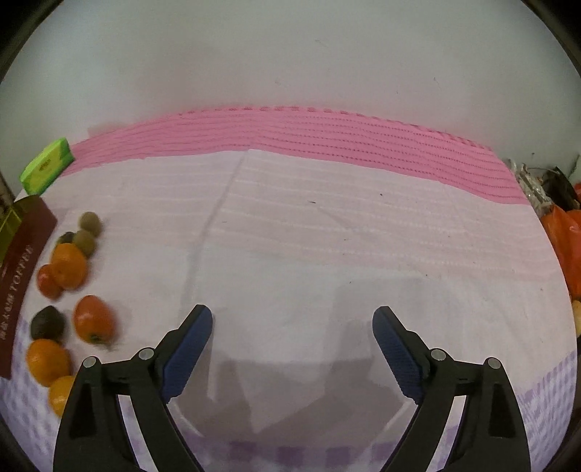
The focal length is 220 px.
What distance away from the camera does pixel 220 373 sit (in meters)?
0.108

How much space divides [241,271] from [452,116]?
41.6cm

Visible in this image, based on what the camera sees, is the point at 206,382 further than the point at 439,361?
Yes

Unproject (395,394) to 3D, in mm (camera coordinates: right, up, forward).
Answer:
(61, -89, 104)

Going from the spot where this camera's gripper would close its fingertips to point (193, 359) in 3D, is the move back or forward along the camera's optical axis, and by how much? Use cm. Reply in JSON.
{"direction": "back", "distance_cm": 4.1}

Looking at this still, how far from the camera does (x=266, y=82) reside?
274 mm

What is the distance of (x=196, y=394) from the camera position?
0.098 m

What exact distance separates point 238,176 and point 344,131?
16.2cm

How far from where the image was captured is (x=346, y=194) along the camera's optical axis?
0.642ft

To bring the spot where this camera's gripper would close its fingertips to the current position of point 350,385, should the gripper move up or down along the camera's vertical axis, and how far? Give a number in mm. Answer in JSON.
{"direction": "down", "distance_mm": 43}

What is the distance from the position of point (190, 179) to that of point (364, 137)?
0.720 ft

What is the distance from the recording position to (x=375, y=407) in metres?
0.100

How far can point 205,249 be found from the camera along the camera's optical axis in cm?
15.4

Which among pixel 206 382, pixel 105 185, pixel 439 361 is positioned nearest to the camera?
pixel 439 361

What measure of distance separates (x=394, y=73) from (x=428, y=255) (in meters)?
0.285

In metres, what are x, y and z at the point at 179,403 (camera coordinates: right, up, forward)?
(-0.065, -0.090, 0.093)

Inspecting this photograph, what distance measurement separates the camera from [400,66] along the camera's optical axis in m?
0.229

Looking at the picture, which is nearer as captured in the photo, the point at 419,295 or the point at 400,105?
the point at 419,295

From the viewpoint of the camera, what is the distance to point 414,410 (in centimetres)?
9.7

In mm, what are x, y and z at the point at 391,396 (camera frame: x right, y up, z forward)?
(58, -89, 104)

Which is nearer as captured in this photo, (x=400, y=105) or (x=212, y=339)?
(x=212, y=339)

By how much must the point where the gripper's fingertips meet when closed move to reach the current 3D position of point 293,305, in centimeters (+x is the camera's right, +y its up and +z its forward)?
(-0.2, 0.0, 0.6)

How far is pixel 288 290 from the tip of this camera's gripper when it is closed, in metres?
0.016

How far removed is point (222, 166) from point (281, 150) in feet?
0.221

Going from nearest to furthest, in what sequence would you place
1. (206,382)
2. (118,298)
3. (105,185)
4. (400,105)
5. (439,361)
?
(439,361) < (206,382) < (118,298) < (105,185) < (400,105)

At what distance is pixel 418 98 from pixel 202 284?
1.289 feet

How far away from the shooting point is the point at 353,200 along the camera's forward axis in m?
0.192
